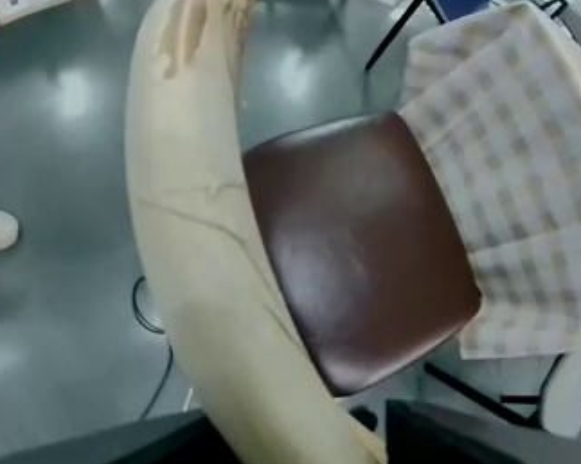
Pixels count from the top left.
- What's the distance from my viewpoint to the spot at pixel (504, 200)? Measure in mm. No need to be exact.
- 441 millimetres, roughly.
- From where this photo was taken, how far away is the checked cloth seen at (536, 193)? Measure in mm. No need to be exact.
- Its depth is about 376 millimetres.
- I'm wondering how far the checked cloth seen at (536, 193) is from the spot at pixel (123, 49). Measure in mm. No need to be exact.
- Around 1223 millimetres.
- Which is the more faraway one, the spot at pixel (286, 202) or the spot at pixel (80, 279)?
- I think the spot at pixel (80, 279).
- Which of these is closer to the viewer: the spot at pixel (326, 110) or the spot at pixel (479, 245)?
- The spot at pixel (479, 245) is closest.
- What's the distance to the spot at pixel (499, 270) from the camera position? Measure in mm. No need to be exact.
- The spot at pixel (499, 270) sits about 481 millimetres away.
